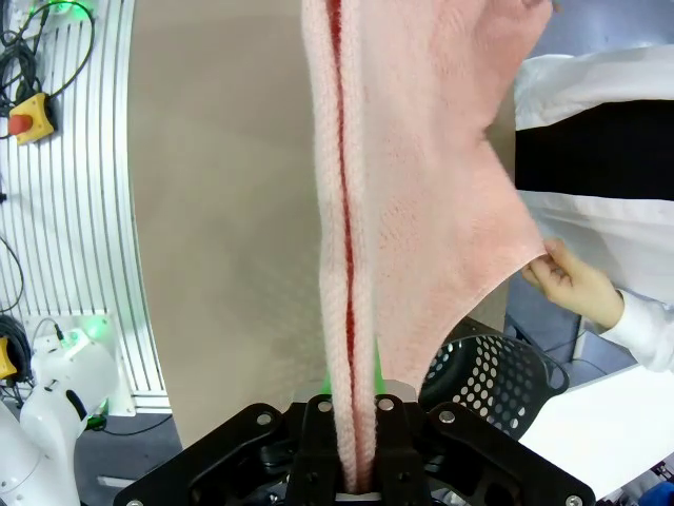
In camera coordinates, the spot at pixel (134, 93) has a depth of 456 mm.
The distance from the camera to the spot at pixel (306, 203) comes out to 535 mm.
In this image, the depth of the spot at pixel (169, 276) is roughly 527 mm.
Depth comparison of the spot at pixel (272, 14) and the spot at pixel (576, 17): the farther is the spot at pixel (576, 17).
The camera sees the spot at pixel (651, 168) at a depth of 316 mm.
